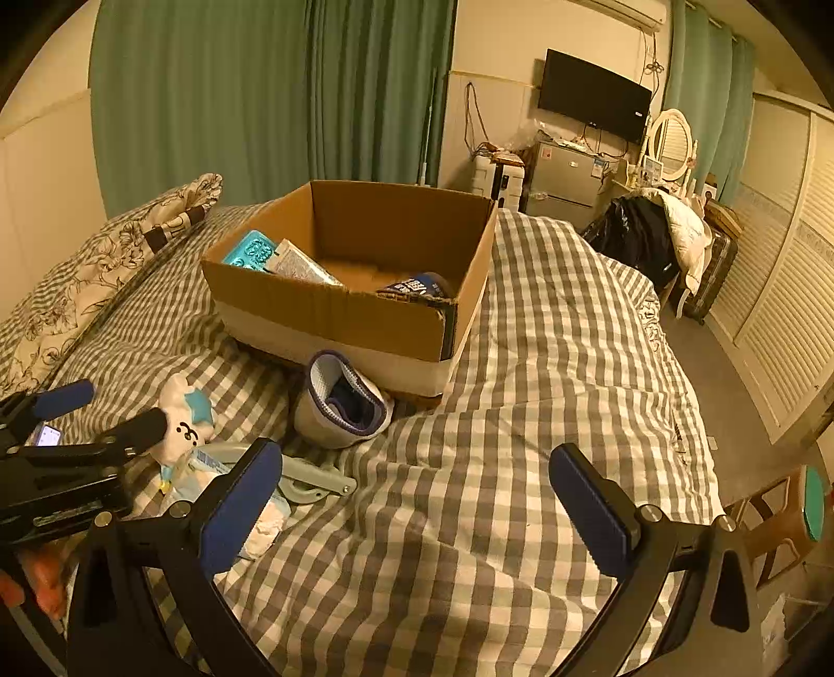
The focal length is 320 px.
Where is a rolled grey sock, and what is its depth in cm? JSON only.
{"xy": [339, 406], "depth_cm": 18.9}
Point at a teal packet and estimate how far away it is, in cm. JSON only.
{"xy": [249, 254], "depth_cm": 25.4}
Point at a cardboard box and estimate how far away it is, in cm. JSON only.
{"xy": [334, 313], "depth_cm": 19.9}
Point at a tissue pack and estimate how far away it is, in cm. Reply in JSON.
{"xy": [209, 469], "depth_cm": 14.2}
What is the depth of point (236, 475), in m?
0.08
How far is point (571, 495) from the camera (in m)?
0.08
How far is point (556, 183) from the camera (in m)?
1.44
